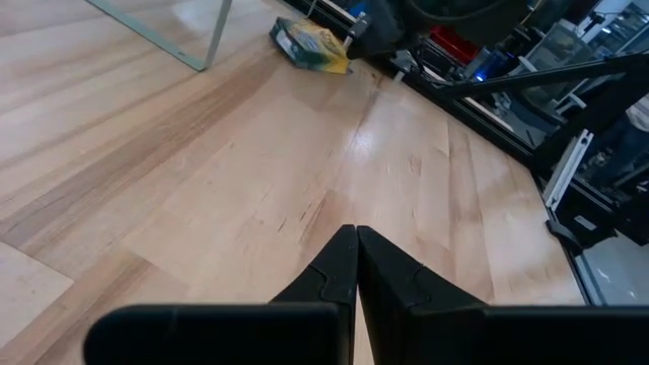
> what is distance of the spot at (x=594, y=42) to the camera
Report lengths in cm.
323.1 centimetres
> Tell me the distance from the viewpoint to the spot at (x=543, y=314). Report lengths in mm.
35 millimetres
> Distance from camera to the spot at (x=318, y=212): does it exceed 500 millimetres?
nope
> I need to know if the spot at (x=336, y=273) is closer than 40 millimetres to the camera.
nope
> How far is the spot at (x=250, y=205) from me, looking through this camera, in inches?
9.3 inches
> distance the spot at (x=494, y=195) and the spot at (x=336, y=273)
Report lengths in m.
0.450 metres
